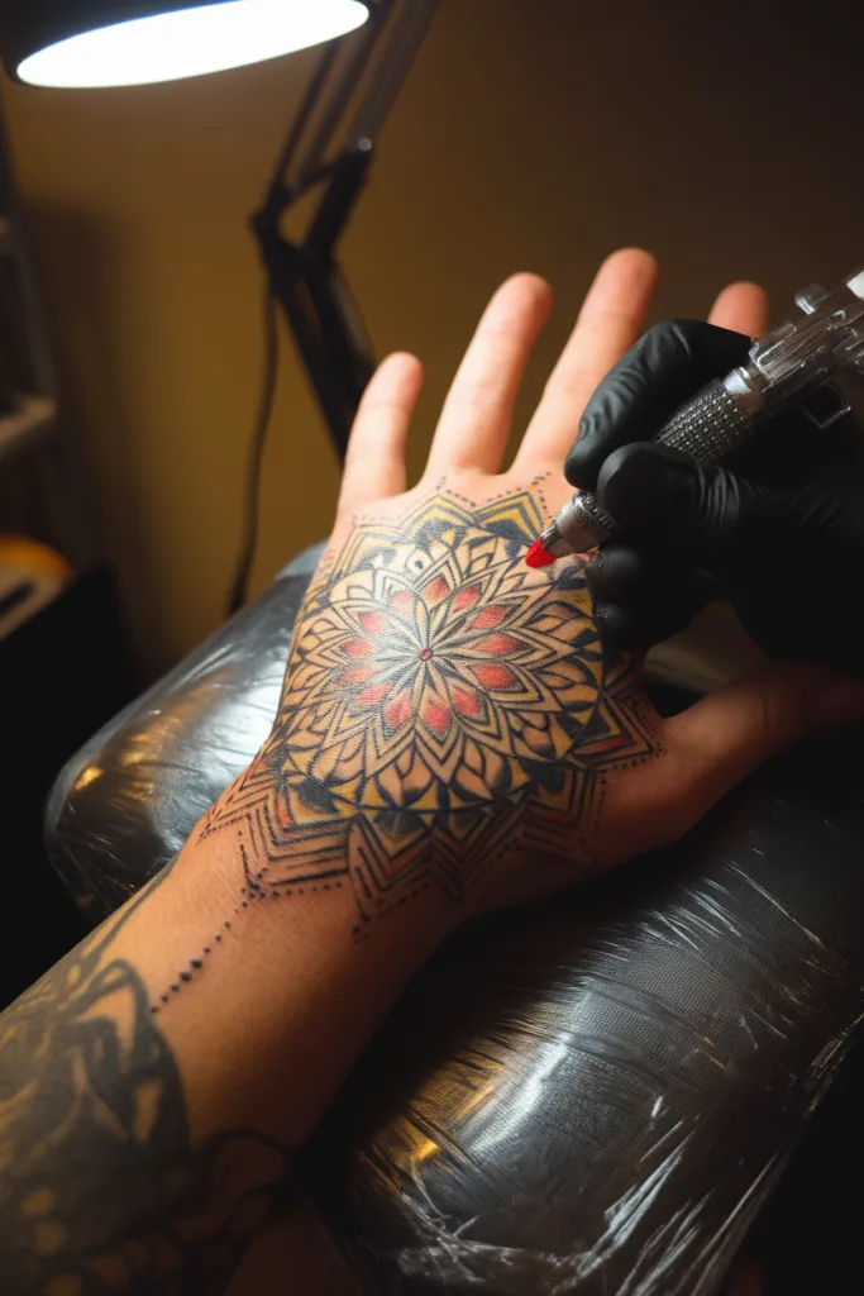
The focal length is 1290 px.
The distance from the surface at (764, 1063) to the tattoo machine grip @ (683, 433) is 185 mm.
By my estimate, the tattoo machine grip @ (683, 433) is 395 mm from the camera.
Given the surface at (68, 995) and the surface at (472, 542), the farther one from the lens is the surface at (472, 542).
